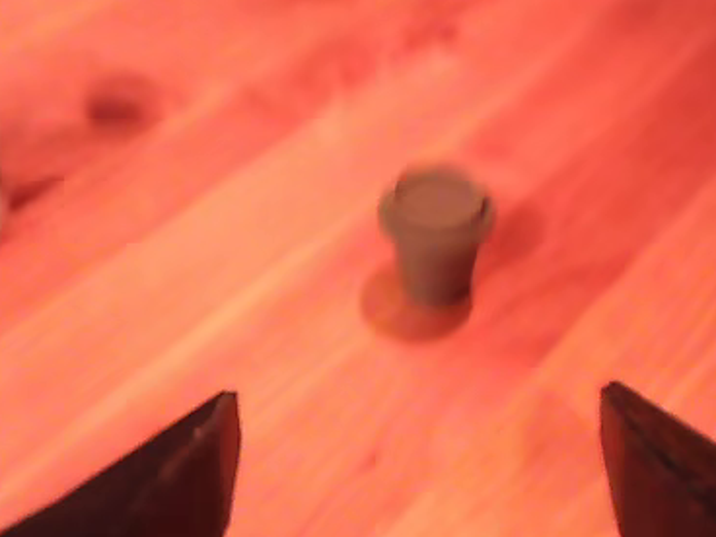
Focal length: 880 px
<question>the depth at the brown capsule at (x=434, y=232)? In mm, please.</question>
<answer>255 millimeters</answer>
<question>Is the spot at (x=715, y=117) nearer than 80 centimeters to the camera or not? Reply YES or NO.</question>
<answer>YES</answer>
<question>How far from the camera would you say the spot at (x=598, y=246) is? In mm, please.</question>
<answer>303 millimeters</answer>
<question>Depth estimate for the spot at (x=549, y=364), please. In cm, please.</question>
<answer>27.1 centimeters</answer>
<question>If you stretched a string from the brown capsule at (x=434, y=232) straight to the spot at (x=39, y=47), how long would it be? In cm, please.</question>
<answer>23.7 centimeters</answer>
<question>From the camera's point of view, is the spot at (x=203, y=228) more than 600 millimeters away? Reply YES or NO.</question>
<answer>NO</answer>
